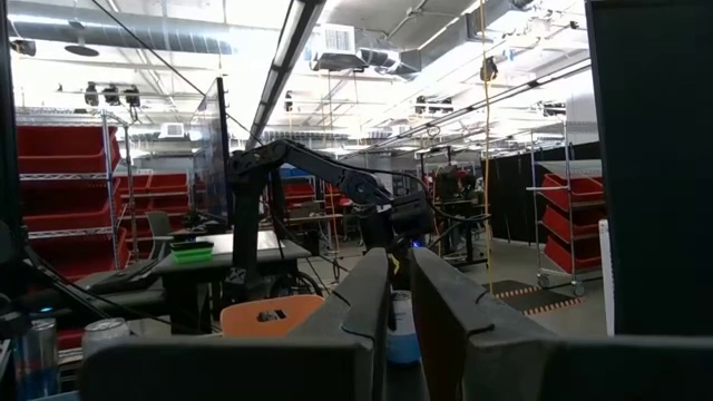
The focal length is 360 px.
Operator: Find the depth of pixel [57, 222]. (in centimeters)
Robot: About 209.1 cm.
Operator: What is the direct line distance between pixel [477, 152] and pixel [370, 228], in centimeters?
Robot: About 575.2 cm.
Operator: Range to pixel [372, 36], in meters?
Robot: About 4.127 m.
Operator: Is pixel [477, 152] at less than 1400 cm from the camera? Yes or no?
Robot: Yes.
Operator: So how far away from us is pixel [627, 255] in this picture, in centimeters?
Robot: About 114.1 cm.
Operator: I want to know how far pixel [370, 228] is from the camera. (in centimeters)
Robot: About 64.3 cm.
